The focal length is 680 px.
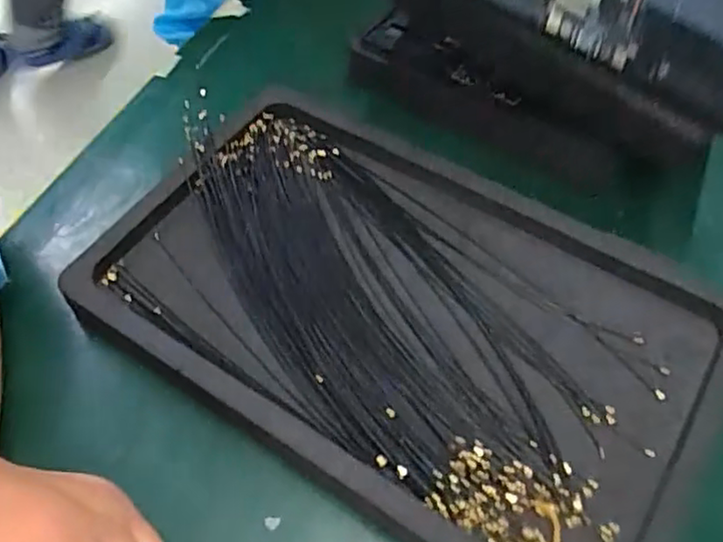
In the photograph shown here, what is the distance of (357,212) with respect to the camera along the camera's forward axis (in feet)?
1.04

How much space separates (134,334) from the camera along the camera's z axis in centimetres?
26.3

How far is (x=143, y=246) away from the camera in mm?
296

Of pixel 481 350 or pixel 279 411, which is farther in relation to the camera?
pixel 481 350

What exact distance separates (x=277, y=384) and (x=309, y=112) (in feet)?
0.49

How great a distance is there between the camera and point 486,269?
11.82 inches

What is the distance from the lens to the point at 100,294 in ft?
0.91

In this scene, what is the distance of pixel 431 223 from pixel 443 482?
4.77 inches

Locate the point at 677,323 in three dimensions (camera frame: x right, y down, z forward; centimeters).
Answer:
(12.9, 2.2, 29.0)

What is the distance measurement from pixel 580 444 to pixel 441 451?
0.172ft

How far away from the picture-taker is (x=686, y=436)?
0.26 metres

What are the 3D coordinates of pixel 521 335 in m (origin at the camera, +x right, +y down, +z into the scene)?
(0.064, 0.026, 0.280)

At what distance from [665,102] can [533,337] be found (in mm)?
117

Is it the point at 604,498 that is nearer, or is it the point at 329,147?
the point at 604,498

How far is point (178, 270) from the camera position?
29.0cm

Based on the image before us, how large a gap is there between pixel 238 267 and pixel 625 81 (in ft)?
0.60

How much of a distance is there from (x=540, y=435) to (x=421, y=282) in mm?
80

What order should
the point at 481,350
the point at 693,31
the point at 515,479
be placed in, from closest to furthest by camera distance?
the point at 515,479 < the point at 481,350 < the point at 693,31

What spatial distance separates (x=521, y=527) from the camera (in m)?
0.23

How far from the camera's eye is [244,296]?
0.28 meters

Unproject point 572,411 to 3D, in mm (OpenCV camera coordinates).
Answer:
(79, 53, 263)

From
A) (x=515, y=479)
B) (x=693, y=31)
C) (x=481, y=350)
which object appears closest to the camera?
(x=515, y=479)

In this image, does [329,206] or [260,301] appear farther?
[329,206]
